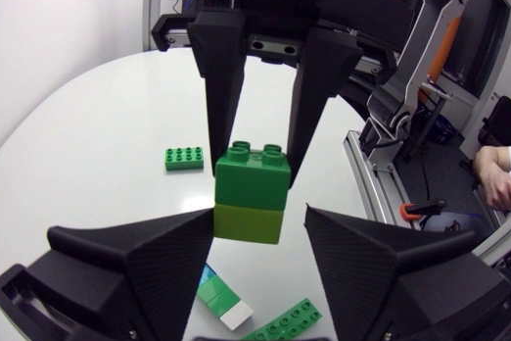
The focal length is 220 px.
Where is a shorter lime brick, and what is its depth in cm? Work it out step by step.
Location: (243, 223)
Opposite edges: (213, 220), (280, 228)
Span in pixels = √((280 - 213)² + (228 - 220)²) = 67 px
Physical span ≈ 3.1 cm
Depth = focal length · physical span / span in pixels = 220 · 3.1 / 67 = 10.2 cm
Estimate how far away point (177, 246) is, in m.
0.064
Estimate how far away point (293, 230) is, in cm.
29.9
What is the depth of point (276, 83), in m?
0.646
